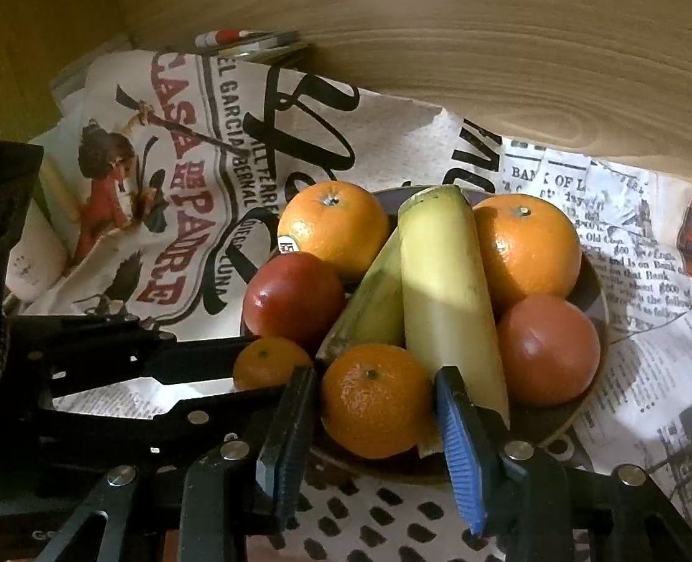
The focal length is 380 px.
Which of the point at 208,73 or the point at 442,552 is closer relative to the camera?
the point at 442,552

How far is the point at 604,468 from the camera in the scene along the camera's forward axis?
0.13 meters

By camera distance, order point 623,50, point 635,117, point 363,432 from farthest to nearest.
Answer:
point 635,117
point 623,50
point 363,432

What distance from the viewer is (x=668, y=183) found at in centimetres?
21.3

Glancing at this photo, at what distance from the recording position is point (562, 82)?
22.3 cm

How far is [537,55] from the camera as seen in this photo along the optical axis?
219 millimetres

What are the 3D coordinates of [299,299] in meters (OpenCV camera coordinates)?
(-0.021, 0.008, 0.167)

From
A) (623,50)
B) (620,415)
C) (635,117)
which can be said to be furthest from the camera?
(635,117)

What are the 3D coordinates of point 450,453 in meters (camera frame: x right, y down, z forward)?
(0.028, 0.046, 0.093)

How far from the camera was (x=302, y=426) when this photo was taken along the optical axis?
95 millimetres

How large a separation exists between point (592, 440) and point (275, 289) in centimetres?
16.3

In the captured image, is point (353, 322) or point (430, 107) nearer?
point (353, 322)

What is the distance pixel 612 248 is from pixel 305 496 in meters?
0.25

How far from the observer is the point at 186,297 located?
0.842 feet

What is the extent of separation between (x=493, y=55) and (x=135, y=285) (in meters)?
0.33

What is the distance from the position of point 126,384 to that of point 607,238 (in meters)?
0.35

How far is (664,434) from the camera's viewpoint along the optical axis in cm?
12.7

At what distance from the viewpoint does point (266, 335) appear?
16.9 centimetres

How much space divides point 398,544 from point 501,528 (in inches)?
3.40

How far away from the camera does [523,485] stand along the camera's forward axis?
0.212 feet

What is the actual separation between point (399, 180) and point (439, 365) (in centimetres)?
19.1

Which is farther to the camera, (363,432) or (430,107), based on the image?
(430,107)

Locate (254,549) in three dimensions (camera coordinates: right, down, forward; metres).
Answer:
(-0.042, 0.116, 0.134)
